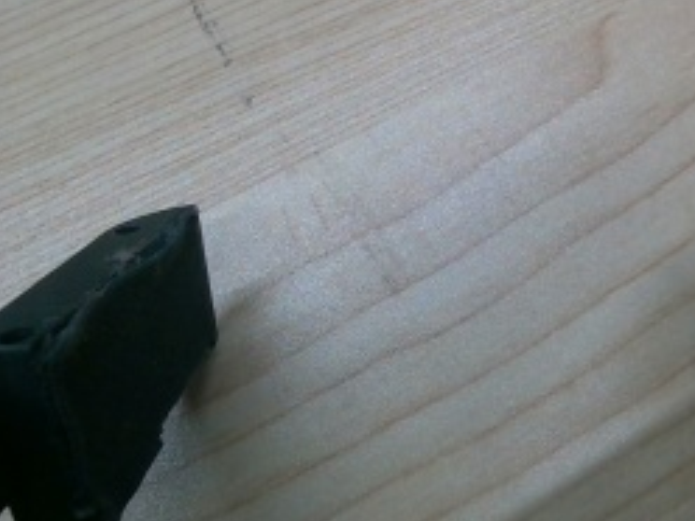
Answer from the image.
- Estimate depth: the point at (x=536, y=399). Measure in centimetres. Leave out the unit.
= 9.2
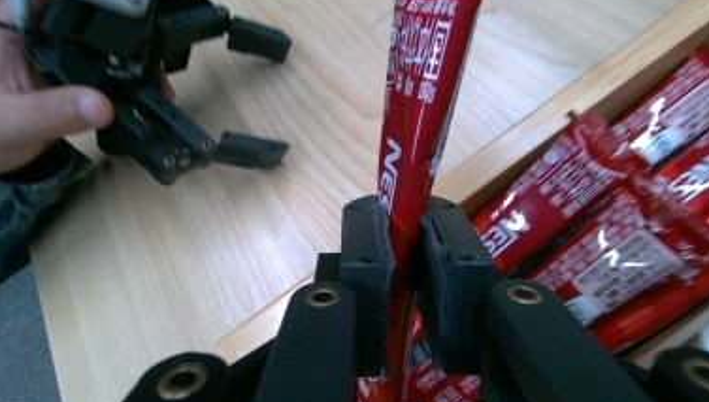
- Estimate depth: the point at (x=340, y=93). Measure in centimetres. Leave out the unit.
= 26.9
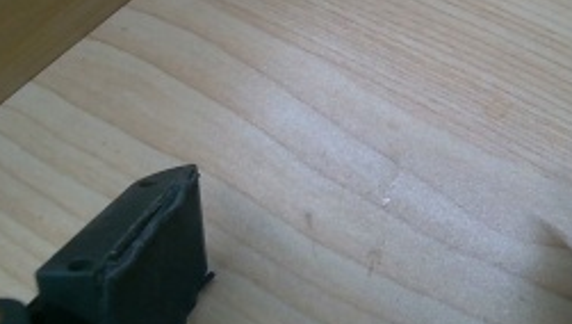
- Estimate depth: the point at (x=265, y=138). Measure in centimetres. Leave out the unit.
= 11.8
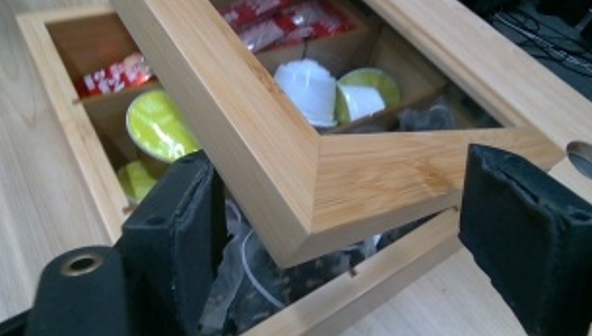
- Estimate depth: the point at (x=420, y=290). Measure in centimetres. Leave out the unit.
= 26.4
